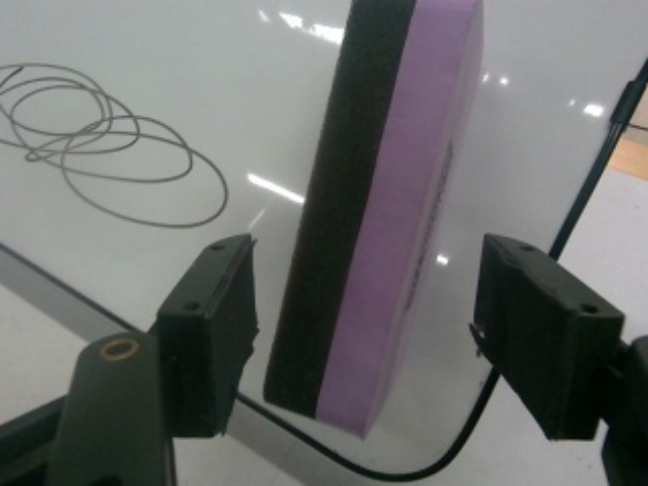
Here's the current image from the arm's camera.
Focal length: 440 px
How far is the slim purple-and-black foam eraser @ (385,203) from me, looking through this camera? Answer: 98 mm
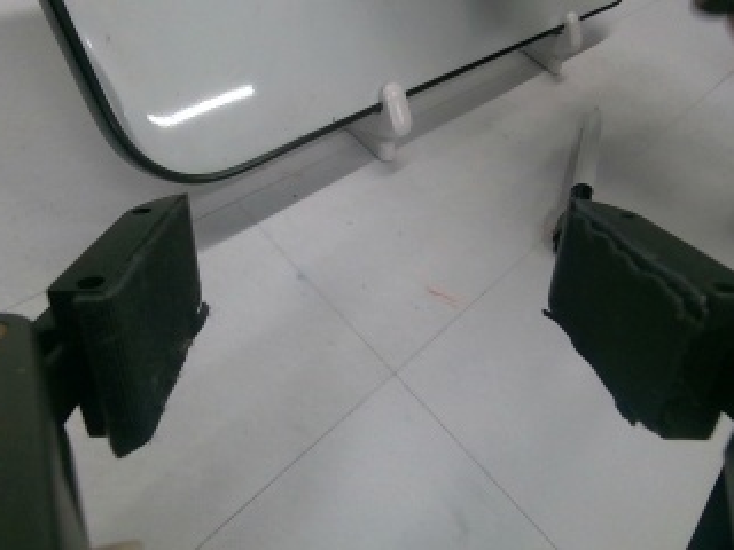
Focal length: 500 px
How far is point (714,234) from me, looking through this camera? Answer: 283 mm
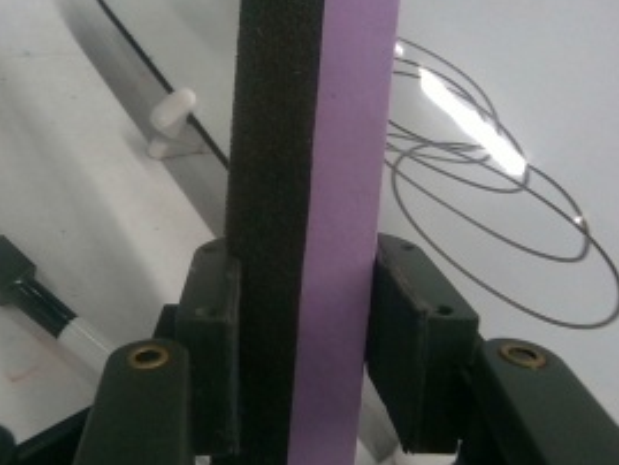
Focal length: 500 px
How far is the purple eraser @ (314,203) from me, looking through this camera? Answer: 82 mm
